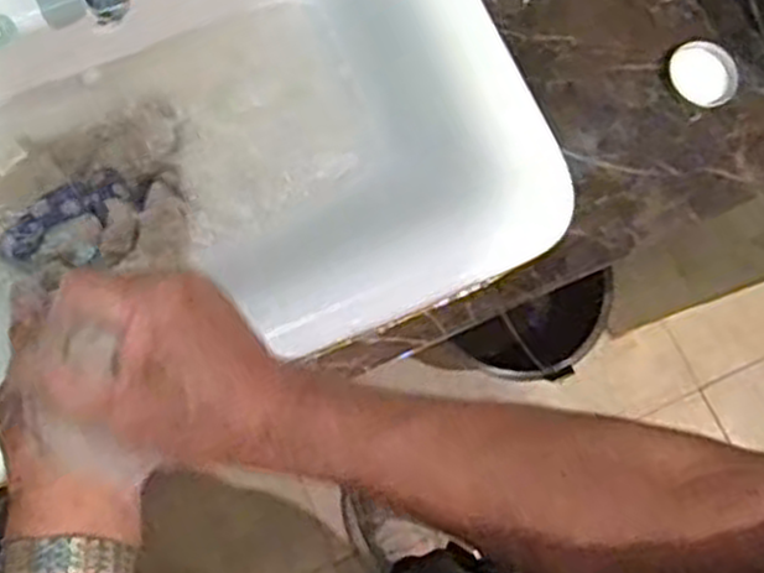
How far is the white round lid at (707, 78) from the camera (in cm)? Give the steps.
Edges: (667, 74), (739, 74)
Physical size ≈ 6.3 cm
Size in the image = 739 − 667 = 72 px
Focal length ≈ 950 px
Depth = focal length × physical size ÷ size in the image = 950 × 6.3 ÷ 72 = 83.1 cm
